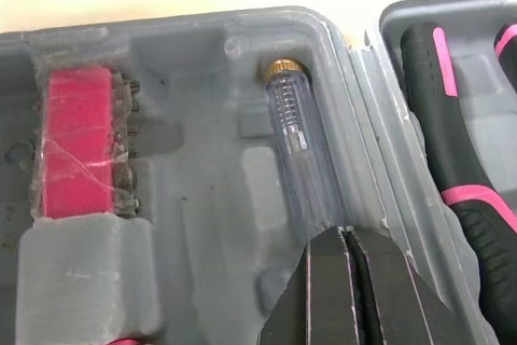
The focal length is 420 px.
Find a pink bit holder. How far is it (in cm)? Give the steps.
Pixel: (81, 142)
Edges: (43, 142), (115, 142)
Apparent size = 115 − 43 = 72 px
True size ≈ 1.8 cm
Distance from the camera = focal length × true size / apparent size = 420 × 1.8 / 72 = 10.5 cm
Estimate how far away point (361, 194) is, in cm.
10.6
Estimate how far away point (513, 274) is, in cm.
9.7
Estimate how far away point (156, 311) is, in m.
0.098
